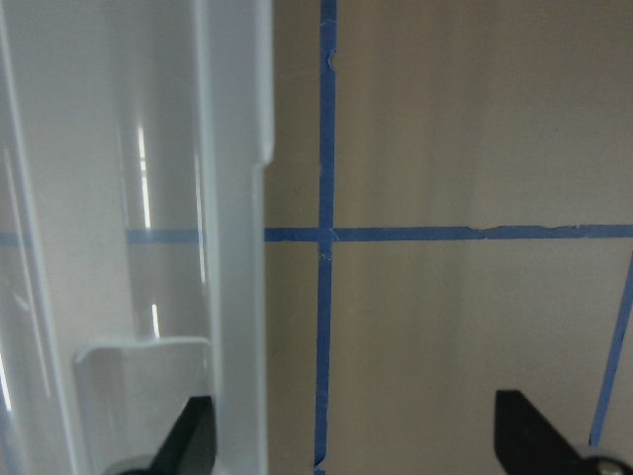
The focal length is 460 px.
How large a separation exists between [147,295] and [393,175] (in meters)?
0.191

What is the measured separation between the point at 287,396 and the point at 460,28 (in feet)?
0.949

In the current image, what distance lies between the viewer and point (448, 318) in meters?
0.352

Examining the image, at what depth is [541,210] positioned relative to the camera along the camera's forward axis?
1.090 feet

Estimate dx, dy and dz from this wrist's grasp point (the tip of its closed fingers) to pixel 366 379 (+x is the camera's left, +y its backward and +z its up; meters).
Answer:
(-0.026, -0.201, -0.054)

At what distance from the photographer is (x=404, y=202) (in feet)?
1.055

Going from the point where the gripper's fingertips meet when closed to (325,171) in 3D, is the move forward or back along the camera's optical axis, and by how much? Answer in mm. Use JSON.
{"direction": "forward", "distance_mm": 150}

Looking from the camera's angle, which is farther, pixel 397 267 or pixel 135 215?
pixel 397 267

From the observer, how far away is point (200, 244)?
0.318m

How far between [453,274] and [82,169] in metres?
0.266

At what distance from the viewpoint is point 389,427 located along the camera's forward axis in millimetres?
377

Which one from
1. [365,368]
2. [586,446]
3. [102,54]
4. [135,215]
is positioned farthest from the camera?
[586,446]

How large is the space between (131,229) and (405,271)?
0.194 meters

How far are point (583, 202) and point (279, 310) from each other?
9.22 inches

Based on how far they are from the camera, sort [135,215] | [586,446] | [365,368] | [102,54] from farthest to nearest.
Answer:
[586,446]
[365,368]
[135,215]
[102,54]

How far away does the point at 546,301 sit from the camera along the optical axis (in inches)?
13.96

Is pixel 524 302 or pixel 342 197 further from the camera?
pixel 524 302

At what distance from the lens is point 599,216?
1.107 feet

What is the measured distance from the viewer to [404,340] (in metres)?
0.354

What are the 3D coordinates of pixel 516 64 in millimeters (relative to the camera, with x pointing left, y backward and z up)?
(-129, -300, 113)

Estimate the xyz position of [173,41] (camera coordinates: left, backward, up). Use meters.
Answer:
(0.088, -0.278, 0.119)

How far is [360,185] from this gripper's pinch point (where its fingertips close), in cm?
18.2

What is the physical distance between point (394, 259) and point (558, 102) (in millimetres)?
153

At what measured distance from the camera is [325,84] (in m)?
0.294

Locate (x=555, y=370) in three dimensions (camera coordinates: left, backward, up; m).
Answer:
(-0.193, -0.375, -0.109)

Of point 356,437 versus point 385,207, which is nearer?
point 385,207

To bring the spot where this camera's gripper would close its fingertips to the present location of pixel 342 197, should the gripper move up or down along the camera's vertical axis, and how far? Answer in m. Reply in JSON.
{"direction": "up", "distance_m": 0.085}
